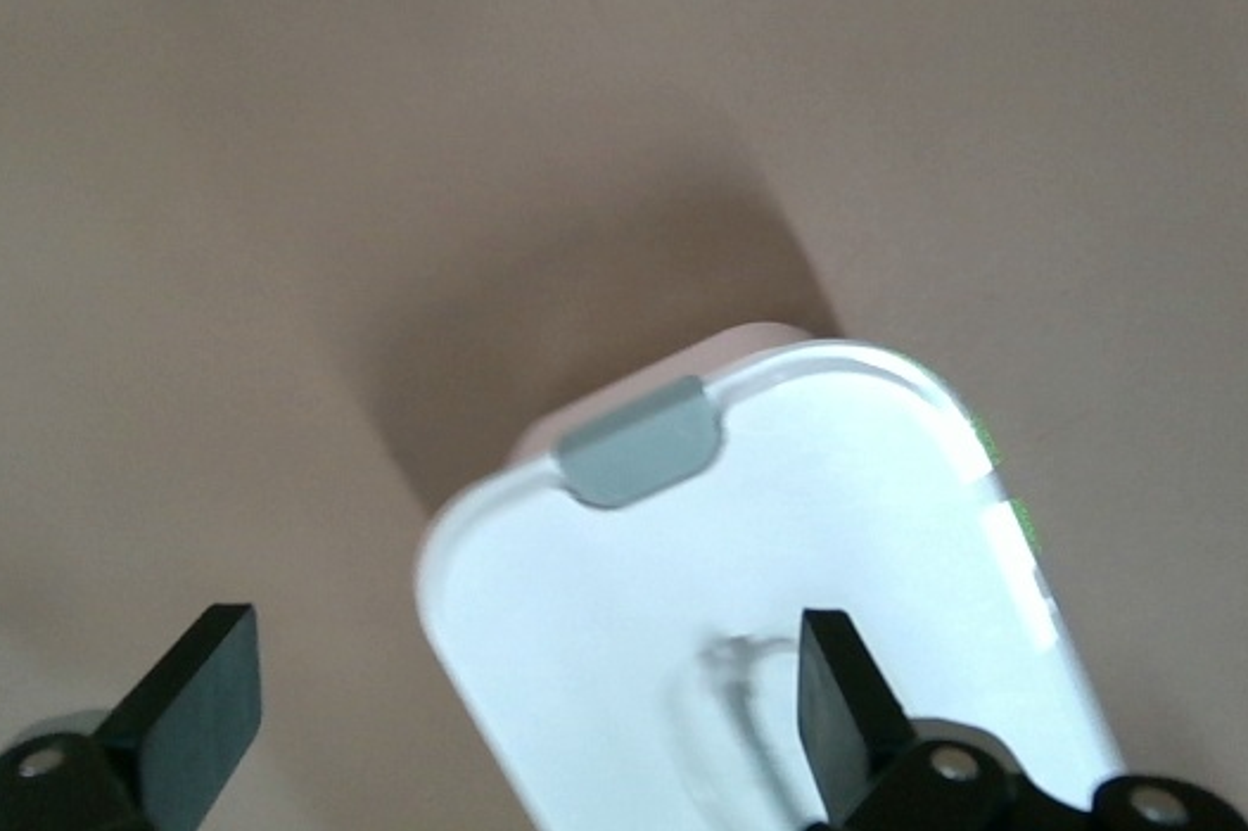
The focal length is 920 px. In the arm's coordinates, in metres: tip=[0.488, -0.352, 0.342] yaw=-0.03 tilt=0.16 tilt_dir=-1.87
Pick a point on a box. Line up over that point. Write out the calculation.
Box: at (769, 561)
Where the gripper would land: (594, 270)
Gap right in the picture ≈ 0.074 m
Gap up in the picture ≈ -0.088 m
Picture right, in the arm's axes = (cos(yaw), sin(yaw)) = (cos(-0.03), sin(-0.03)) = (1.000, -0.030)
Picture up, in the arm's axes = (-sin(yaw), cos(yaw)) = (0.030, 1.000)
Move = gap right × picture right + gap up × picture up = 0.074 × (1.000, -0.030) + (-0.088) × (0.030, 1.000) = (0.071, -0.090) m
Goal = tip + move = (0.488, -0.352) + (0.071, -0.090) = (0.559, -0.442) m
Length of the move = √(0.071² + (-0.090)²) = 0.115 m
Already lined up (within 0.02 m)? 0.115 ≥ 0.02, so no
